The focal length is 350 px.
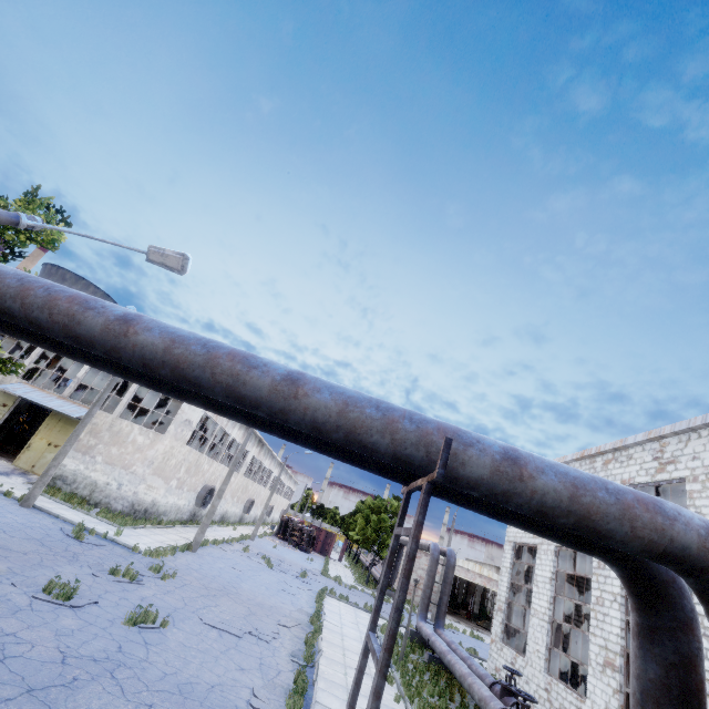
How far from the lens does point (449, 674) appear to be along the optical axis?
15797mm

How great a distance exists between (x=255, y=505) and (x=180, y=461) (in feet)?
103

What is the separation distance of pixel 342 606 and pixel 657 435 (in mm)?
19833

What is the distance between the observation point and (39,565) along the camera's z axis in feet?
36.2

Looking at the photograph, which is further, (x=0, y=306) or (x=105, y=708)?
(x=105, y=708)

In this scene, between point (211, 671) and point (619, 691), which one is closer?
point (211, 671)

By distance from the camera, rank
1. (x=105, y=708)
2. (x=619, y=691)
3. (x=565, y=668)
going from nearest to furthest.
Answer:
1. (x=105, y=708)
2. (x=619, y=691)
3. (x=565, y=668)

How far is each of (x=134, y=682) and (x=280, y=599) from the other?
12.3 metres

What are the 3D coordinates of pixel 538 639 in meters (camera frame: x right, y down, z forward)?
(8.51, 13.16, 16.36)

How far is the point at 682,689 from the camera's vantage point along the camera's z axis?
3393 mm

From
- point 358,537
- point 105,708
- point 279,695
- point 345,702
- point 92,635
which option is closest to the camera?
point 105,708

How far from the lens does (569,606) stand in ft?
68.9

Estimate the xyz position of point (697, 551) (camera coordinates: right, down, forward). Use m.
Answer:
(2.95, 1.69, 3.05)

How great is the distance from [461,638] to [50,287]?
115ft

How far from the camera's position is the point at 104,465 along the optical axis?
23.4 meters

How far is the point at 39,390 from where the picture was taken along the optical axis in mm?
24875

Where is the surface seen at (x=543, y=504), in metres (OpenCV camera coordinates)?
(1.70, 1.35, 3.19)

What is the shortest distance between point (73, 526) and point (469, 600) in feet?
174

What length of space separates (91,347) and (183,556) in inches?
782

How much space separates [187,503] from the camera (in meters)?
28.9

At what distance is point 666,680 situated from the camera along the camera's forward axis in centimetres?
346

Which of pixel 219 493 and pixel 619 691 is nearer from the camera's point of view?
pixel 619 691

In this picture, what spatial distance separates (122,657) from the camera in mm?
8023
